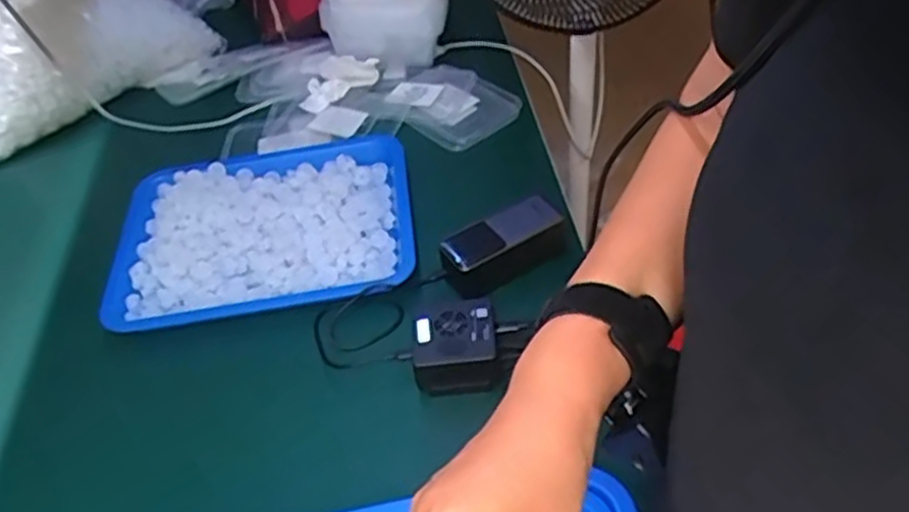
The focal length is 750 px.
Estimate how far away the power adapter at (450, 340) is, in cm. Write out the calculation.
Edges: (455, 301), (455, 394)
Real span ≈ 8.7 cm
Apparent span = 394 - 301 = 93 px
Depth = focal length · real span / apparent span = 750 · 8.7 / 93 = 70.2 cm
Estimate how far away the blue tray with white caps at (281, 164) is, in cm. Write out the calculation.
Edges: (112, 263), (412, 214)
Real span ≈ 34.2 cm
Apparent span = √((412 - 112)² + (263 - 214)²) = 304 px
Depth = focal length · real span / apparent span = 750 · 34.2 / 304 = 84.4 cm
